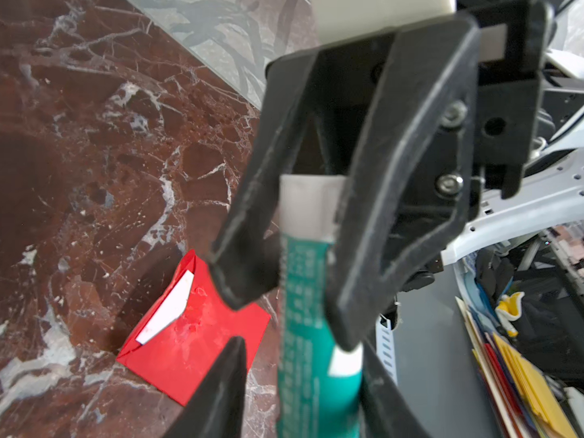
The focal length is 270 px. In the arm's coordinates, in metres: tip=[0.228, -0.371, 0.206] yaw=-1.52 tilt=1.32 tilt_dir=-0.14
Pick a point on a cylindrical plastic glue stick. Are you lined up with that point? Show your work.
Cylindrical plastic glue stick: at (332, 401)
Going straight down, the gripper lands at: (297, 349)
Offset right in the picture: about -0.006 m (measured parallel to the ground, though from here the point appears right of the landing spot)
Offset up in the picture: about -0.018 m
Picture right, in the arm's axes = (cos(yaw), sin(yaw)) = (cos(-1.52), sin(-1.52)) = (0.051, -0.999)
Picture up, in the arm's axes = (-sin(yaw), cos(yaw)) = (0.999, 0.051)
Move = offset right * picture right + offset up * picture up = -0.006 * (0.051, -0.999) + (-0.018) * (0.999, 0.051) = (-0.018, 0.005) m
Goal = tip + move = (0.228, -0.371) + (-0.018, 0.005) = (0.210, -0.366) m
Distance to move = sqrt((-0.018)^2 + 0.005^2) = 0.019 m
Lined up (within 0.02 m)? 0.019 < 0.02, so yes
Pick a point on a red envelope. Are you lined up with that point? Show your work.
Red envelope: at (173, 361)
Going straight down, the gripper lands at: (297, 349)
Offset right in the picture: about 0.007 m (measured parallel to the ground, though from here the point appears left of the landing spot)
Offset up in the picture: about 0.041 m (measured parallel to the ground, though from here the point appears below the landing spot)
Picture right, in the arm's axes = (cos(yaw), sin(yaw)) = (cos(-1.52), sin(-1.52)) = (0.051, -0.999)
Picture up, in the arm's axes = (-sin(yaw), cos(yaw)) = (0.999, 0.051)
Move = offset right * picture right + offset up * picture up = 0.007 * (0.051, -0.999) + 0.041 * (0.999, 0.051) = (0.041, -0.005) m
Goal = tip + move = (0.228, -0.371) + (0.041, -0.005) = (0.269, -0.376) m
Distance to move = sqrt(0.041^2 + (-0.005)^2) = 0.041 m
Lined up (within 0.02 m)? 0.041 >= 0.02, so no
